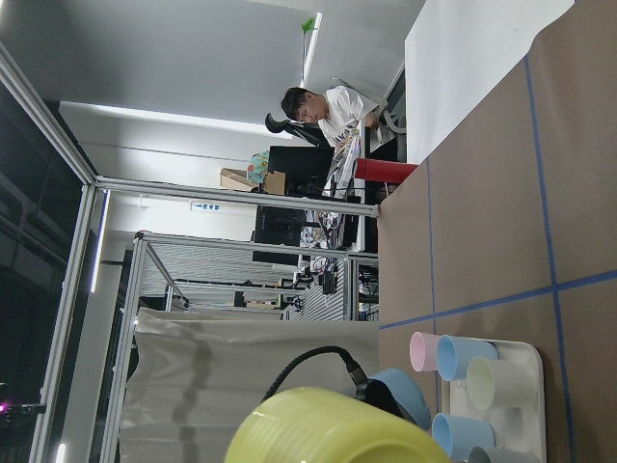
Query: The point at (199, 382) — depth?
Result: It's about 1815mm away.
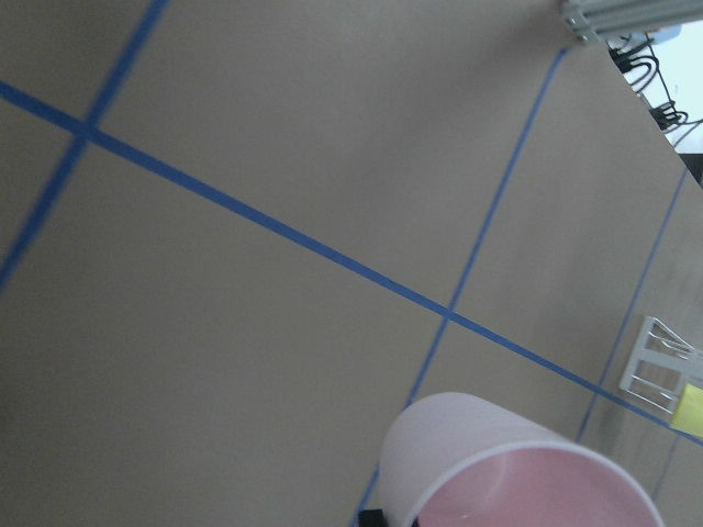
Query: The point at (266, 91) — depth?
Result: It's about 403mm away.
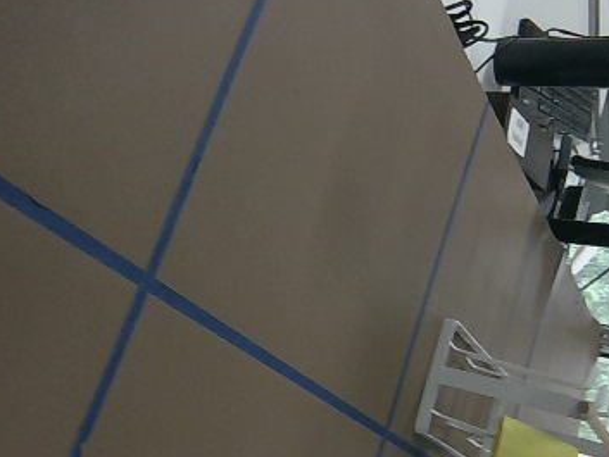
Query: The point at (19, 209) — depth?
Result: It's about 414mm away.
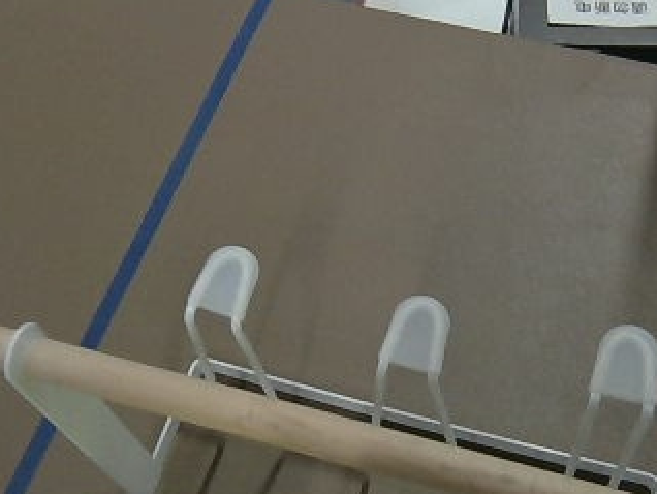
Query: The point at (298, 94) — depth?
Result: It's about 562mm away.
